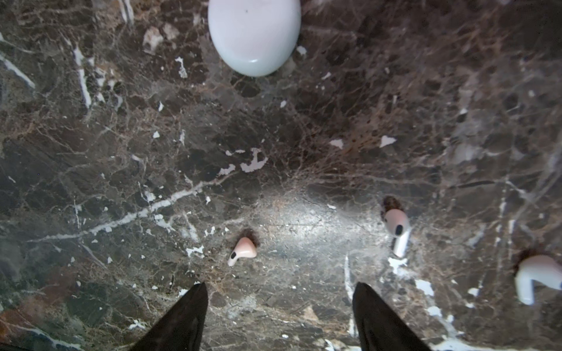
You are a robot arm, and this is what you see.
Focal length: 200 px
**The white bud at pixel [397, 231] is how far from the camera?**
114mm

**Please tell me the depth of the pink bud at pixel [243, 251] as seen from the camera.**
147mm

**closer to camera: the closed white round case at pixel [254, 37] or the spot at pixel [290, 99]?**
the closed white round case at pixel [254, 37]

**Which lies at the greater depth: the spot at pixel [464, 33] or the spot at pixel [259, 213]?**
the spot at pixel [259, 213]

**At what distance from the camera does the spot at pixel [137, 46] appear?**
134mm

